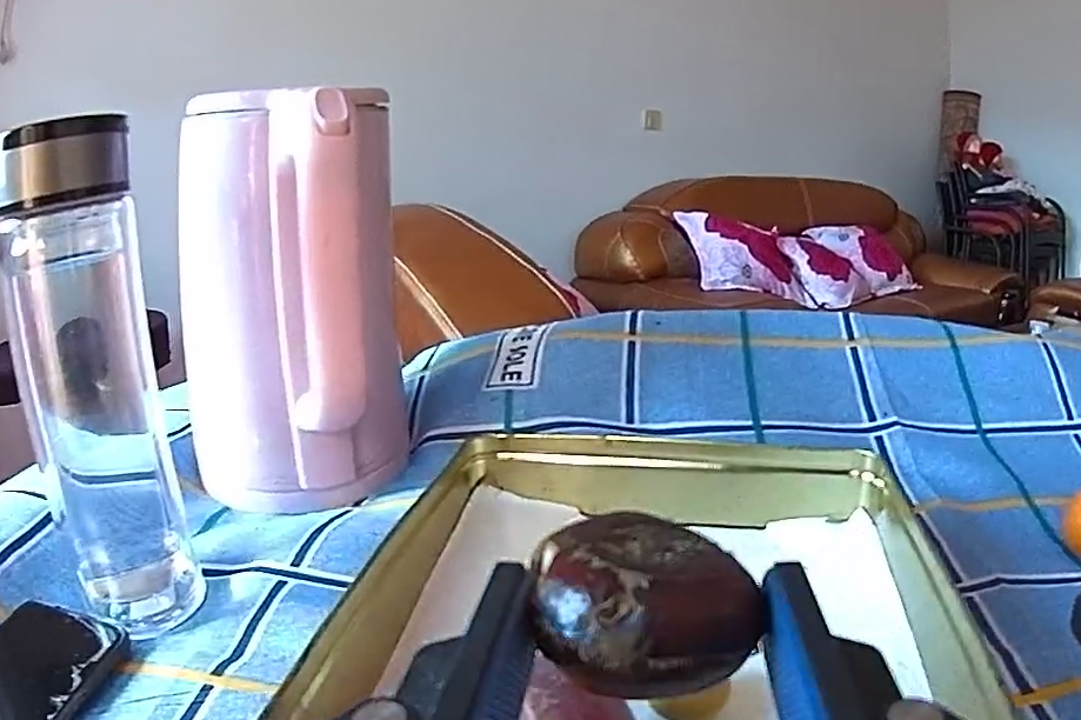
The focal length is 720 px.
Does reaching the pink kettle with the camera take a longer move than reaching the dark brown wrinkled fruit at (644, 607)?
yes
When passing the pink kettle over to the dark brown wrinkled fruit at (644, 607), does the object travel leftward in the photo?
no
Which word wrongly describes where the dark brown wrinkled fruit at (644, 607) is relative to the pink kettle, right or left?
left
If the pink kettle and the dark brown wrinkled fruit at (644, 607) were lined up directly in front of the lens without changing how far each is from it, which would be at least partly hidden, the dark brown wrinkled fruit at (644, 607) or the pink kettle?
the pink kettle
